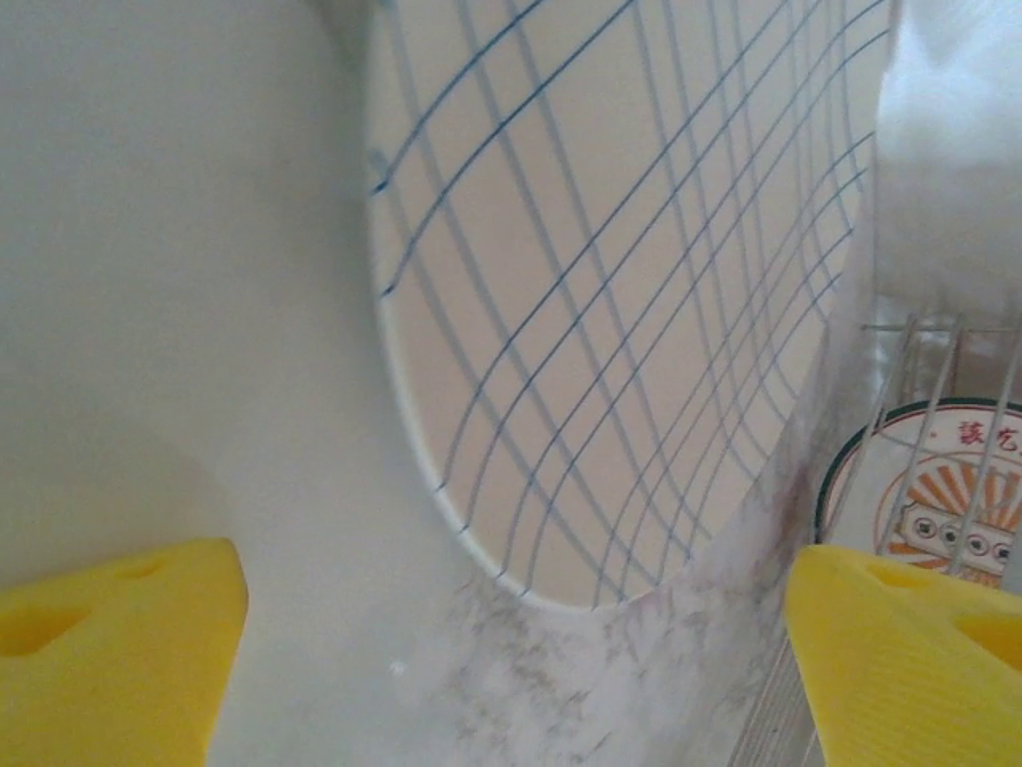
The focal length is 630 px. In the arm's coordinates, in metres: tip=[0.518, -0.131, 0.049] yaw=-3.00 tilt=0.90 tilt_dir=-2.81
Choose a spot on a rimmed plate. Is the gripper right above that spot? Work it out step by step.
Rimmed plate: pixel (941, 504)
Spot straight below the gripper: (373, 499)
Error right in the image ≈ 0.321 m
Error up in the image ≈ -0.124 m
Image right, in the arm's axes = (cos(yaw), sin(yaw)) = (cos(-3.00), sin(-3.00)) = (-0.990, -0.141)
Image up, in the arm's axes = (-sin(yaw), cos(yaw)) = (0.141, -0.990)
Move = error right × image right + error up × image up = 0.321 × (-0.990, -0.141) + (-0.124) × (0.141, -0.990) = (-0.335, 0.077) m
New position = tip + move = (0.518, -0.131) + (-0.335, 0.077) = (0.183, -0.054) m
Distance to move = √((-0.335)² + 0.077²) = 0.344 m
Lined up (within 0.02 m)? 0.344 ≥ 0.02, so no
